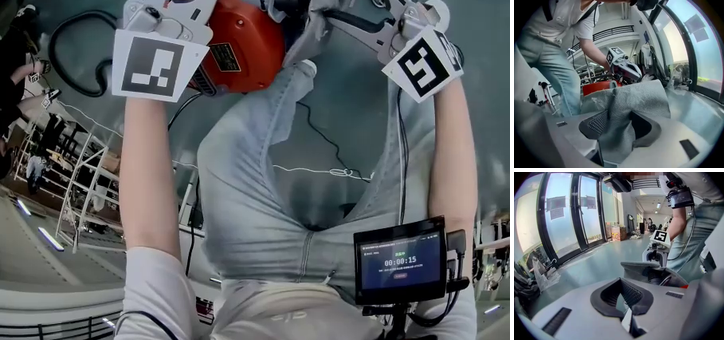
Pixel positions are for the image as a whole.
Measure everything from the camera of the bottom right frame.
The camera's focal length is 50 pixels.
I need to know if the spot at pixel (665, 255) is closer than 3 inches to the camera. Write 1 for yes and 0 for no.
0

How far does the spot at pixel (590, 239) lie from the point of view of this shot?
47.2 inches

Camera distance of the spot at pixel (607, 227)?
56.5 inches

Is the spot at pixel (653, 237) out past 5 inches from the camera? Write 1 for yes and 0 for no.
1

